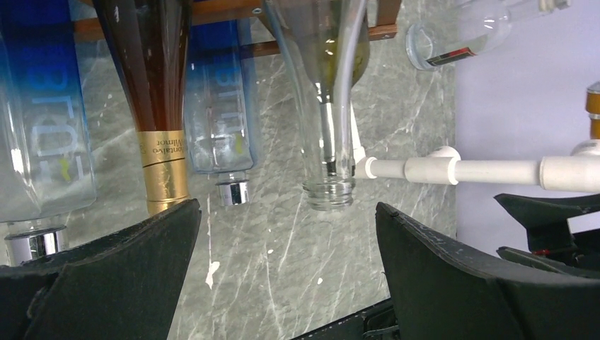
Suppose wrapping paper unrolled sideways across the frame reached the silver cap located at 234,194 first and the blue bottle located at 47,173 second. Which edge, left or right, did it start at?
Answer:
right
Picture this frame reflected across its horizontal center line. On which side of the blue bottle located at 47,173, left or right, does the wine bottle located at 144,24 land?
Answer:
right
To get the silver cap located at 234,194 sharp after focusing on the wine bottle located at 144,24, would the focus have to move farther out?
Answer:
yes
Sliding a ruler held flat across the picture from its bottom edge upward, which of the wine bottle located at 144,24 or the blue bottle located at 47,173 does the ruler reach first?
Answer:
the blue bottle
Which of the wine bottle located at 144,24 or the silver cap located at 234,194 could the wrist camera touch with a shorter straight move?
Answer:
the wine bottle
